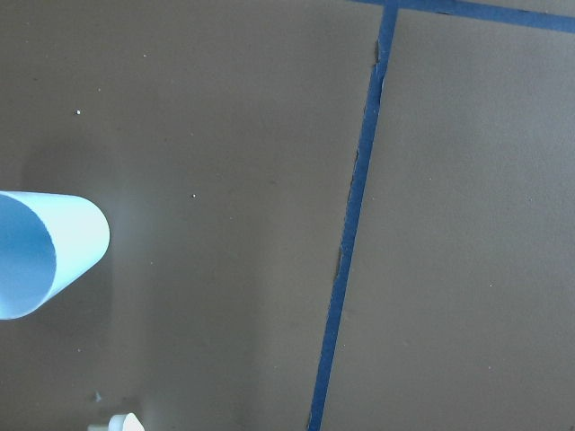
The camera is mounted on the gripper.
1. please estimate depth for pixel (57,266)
Roughly 9 inches.
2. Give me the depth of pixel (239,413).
Maybe 13 inches.
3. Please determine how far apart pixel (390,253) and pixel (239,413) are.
Around 7 inches.
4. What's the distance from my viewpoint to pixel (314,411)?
That's 13 inches.
